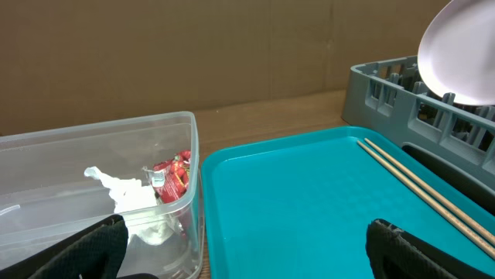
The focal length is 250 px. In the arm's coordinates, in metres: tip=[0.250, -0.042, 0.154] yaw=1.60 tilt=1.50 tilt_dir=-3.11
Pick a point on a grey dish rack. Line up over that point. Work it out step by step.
Grey dish rack: pixel (394, 107)
Going straight down, the gripper lands: below the picture
Gap right in the picture ≈ 0.222 m
Gap up in the picture ≈ 0.292 m
Picture right, in the arm's axes = (cos(yaw), sin(yaw)) = (cos(1.60), sin(1.60)) = (-0.029, 1.000)
Picture up, in the arm's axes = (-sin(yaw), cos(yaw)) = (-1.000, -0.029)
Move = gap right * picture right + gap up * picture up = 0.222 * (-0.029, 1.000) + 0.292 * (-1.000, -0.029) = (-0.298, 0.214) m
Target = tip + move = (0.250, -0.042) + (-0.298, 0.214) = (-0.048, 0.172) m
Length of the move = sqrt((-0.298)^2 + 0.214^2) = 0.367 m
Lined up before the move (within 0.02 m)? 0.367 >= 0.02, so no
